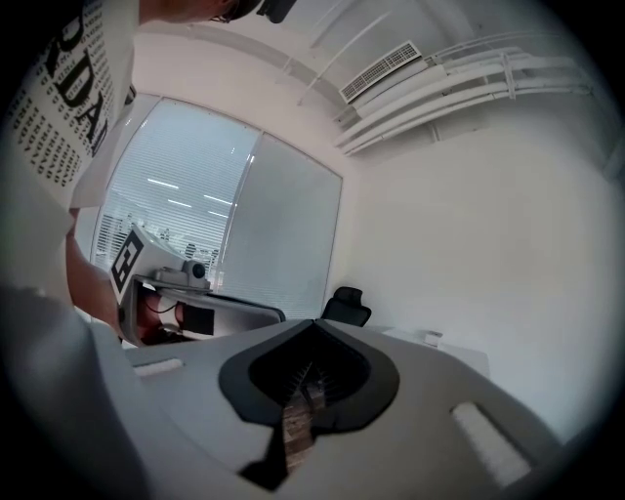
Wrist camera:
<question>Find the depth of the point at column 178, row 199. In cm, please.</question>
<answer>Maybe 91.6 cm.</answer>
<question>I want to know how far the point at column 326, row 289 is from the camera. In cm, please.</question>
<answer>Approximately 172.4 cm.</answer>
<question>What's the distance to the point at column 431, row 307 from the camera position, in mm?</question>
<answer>1014 mm.</answer>
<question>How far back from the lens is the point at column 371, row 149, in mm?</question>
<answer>Close to 1956 mm.</answer>
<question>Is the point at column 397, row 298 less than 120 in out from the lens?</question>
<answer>yes</answer>
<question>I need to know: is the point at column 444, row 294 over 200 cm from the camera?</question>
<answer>no</answer>
